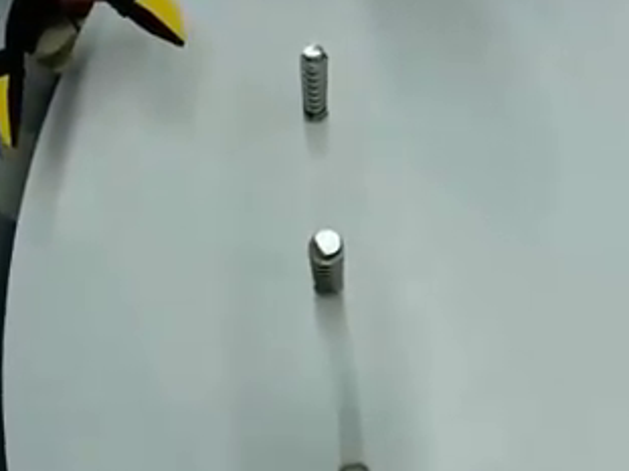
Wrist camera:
| greater camera distance (the spot at pixel [274, 193], the spot at pixel [245, 75]) | spot at pixel [245, 75] |
| measured depth of the spot at pixel [541, 37] (mm) | 327 |
| camera-to-spot at pixel [140, 39] distance (mm) | 338 |
| the spot at pixel [609, 277] distance to camera (mm) | 230 |
| estimated 3D distance, the spot at pixel [274, 193] to the spot at pixel [140, 39] (mm) | 220 |
| the spot at pixel [100, 130] or the spot at pixel [294, 344] farther away | spot at pixel [100, 130] |
| straight-line distance the spot at pixel [541, 37] to the spot at pixel [609, 277] (mm) | 235 |
